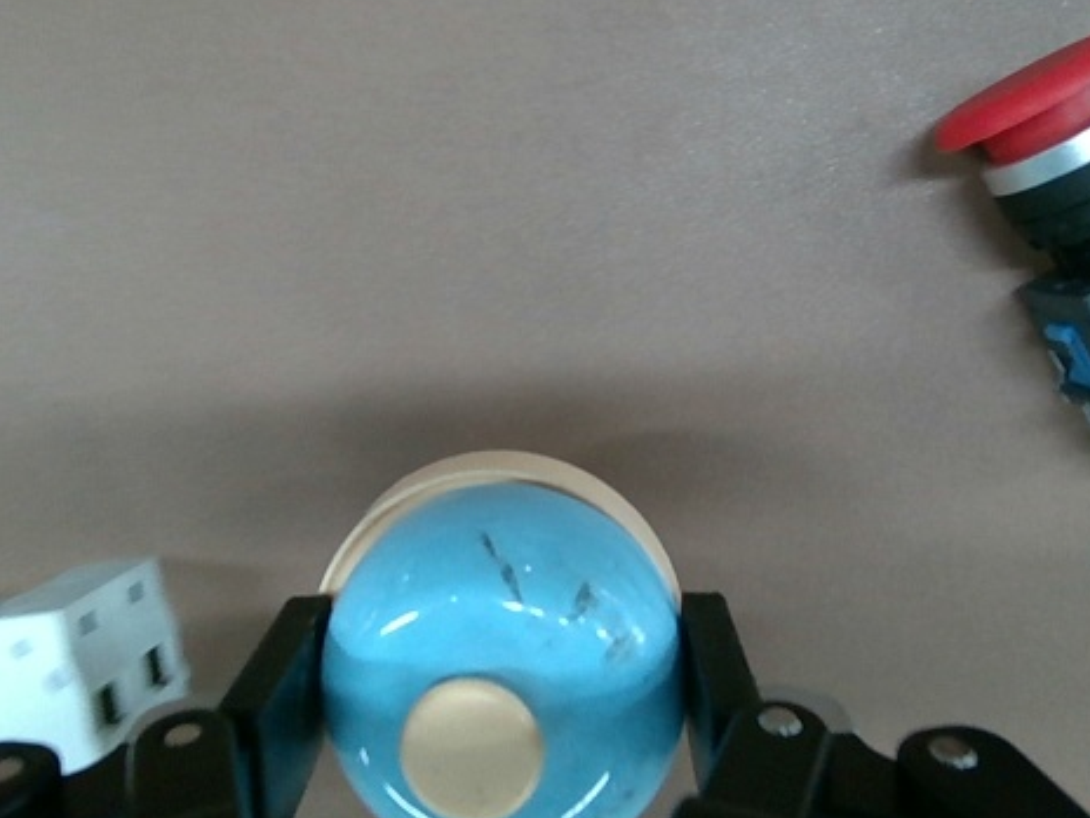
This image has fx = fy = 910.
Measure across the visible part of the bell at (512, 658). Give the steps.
Actual size ≈ 5.4 cm
Edges: (325, 658), (680, 658)
Apparent size = 680 − 325 = 355 px
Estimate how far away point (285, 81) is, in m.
0.20
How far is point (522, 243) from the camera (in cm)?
19.5
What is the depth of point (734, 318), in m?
0.19
